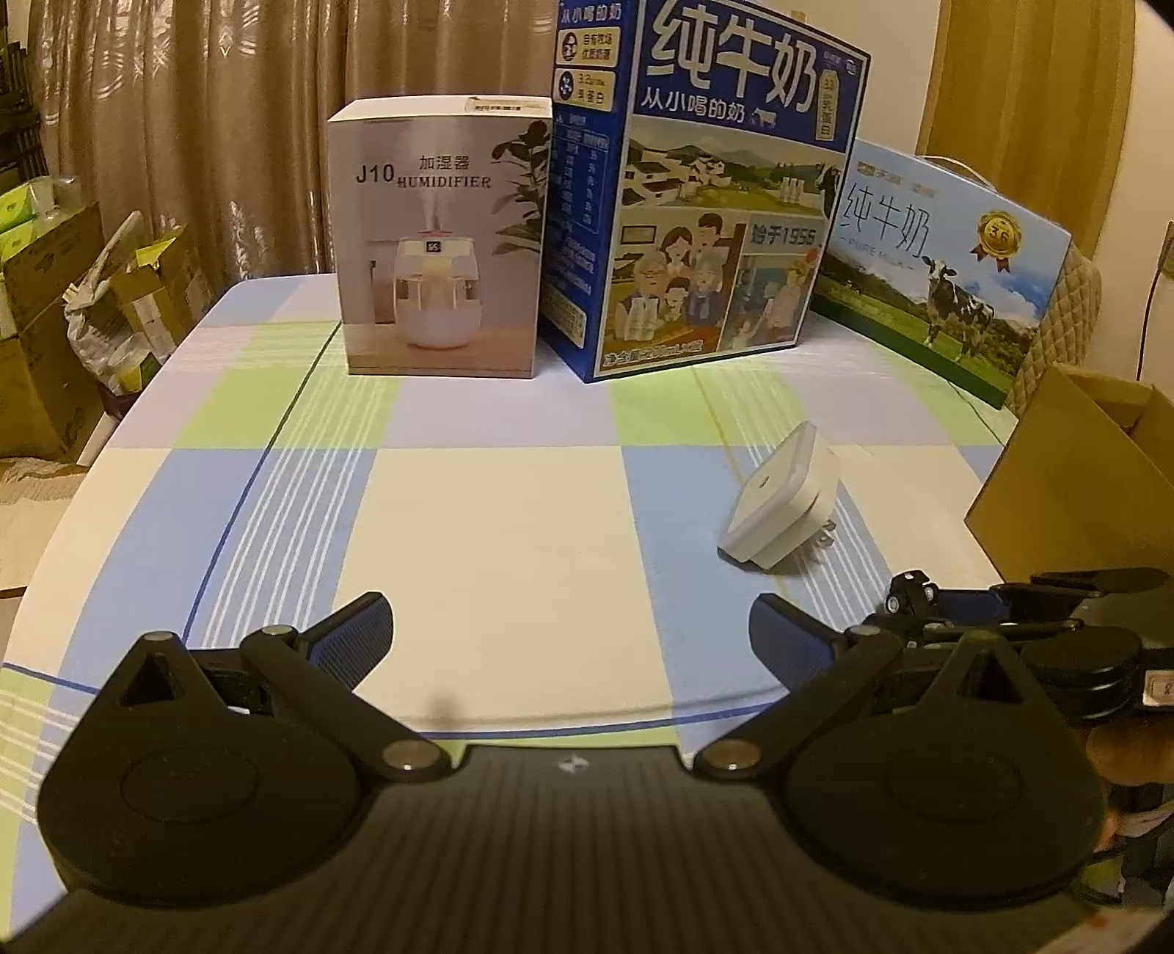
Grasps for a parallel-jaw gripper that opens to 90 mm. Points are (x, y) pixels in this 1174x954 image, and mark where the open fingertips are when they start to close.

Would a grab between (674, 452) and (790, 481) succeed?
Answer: No

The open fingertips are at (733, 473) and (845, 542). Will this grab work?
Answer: Yes

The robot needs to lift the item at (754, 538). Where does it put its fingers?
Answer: [[740, 477], [841, 522]]

